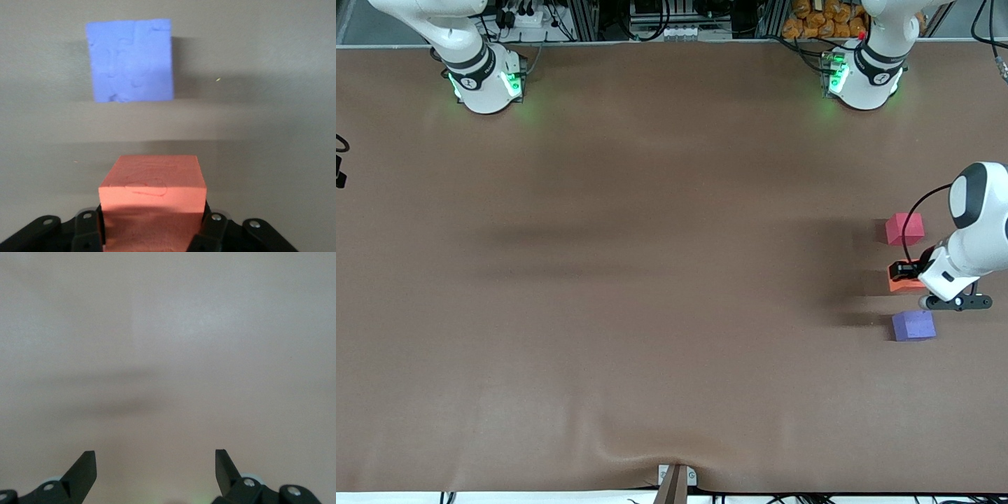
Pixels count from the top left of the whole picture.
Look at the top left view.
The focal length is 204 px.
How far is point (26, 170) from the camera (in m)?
0.237
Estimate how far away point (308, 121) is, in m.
0.223
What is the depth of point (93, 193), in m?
0.245
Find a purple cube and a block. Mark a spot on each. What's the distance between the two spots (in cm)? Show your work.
Purple cube: at (130, 60), depth ~ 15.2 cm
Block: at (152, 202), depth ~ 11.9 cm
Difference across the image ~ 9.6 cm
Depth difference = 15.2 - 11.9 = 3.3 cm
Distance = sqrt(difference across the image**2 + depth difference**2) = sqrt(9.6**2 + 3.3**2) = 10.2 cm
